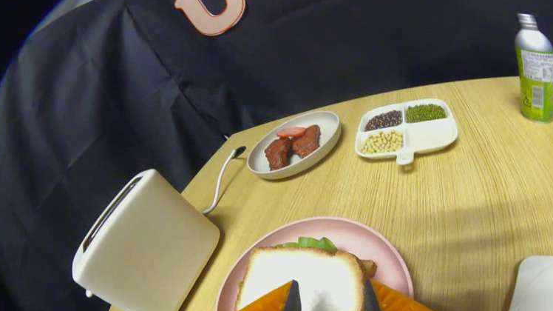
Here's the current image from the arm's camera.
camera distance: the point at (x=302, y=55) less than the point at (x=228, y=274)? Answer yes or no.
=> no
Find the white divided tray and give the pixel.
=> (x=437, y=132)
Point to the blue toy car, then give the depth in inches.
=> I don't see any blue toy car in this image.
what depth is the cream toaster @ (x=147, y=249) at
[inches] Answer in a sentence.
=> Measured from the camera, the cream toaster @ (x=147, y=249) is 10 inches away.
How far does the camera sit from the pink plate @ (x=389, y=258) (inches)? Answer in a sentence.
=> The image puts the pink plate @ (x=389, y=258) at a depth of 7 inches.
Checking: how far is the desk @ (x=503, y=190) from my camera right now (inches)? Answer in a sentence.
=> The distance from the camera to the desk @ (x=503, y=190) is 7 inches.
